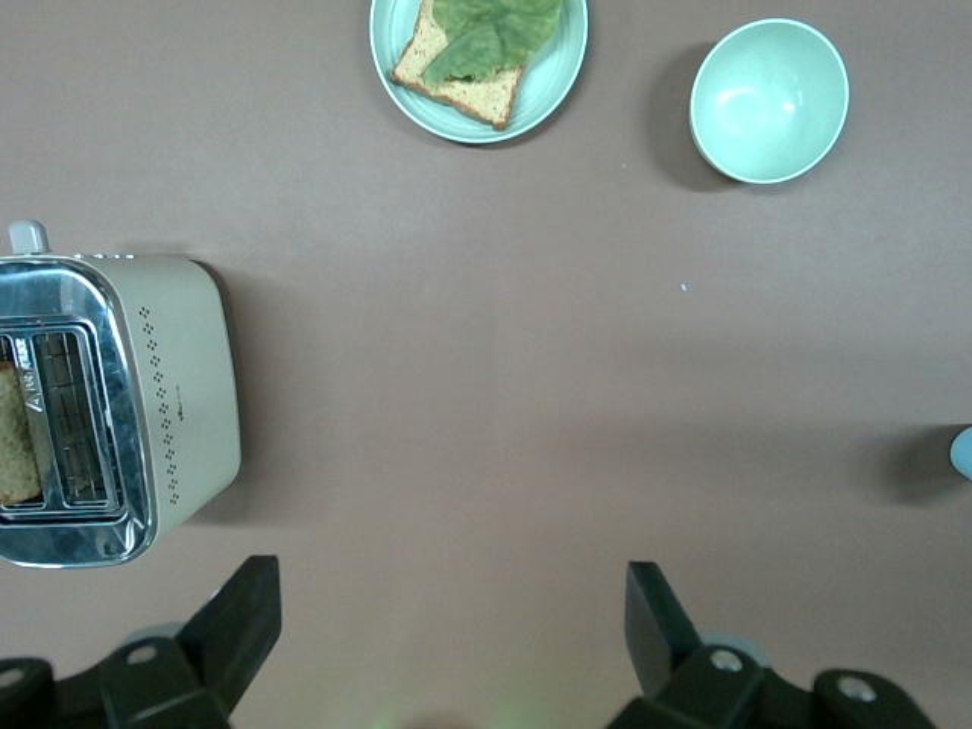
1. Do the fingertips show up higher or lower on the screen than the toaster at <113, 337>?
lower
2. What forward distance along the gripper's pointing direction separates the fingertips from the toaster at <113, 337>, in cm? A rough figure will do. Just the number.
28
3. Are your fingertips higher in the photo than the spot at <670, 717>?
yes
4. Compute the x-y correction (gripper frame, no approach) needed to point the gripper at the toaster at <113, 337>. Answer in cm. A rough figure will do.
left: 27 / up: 6
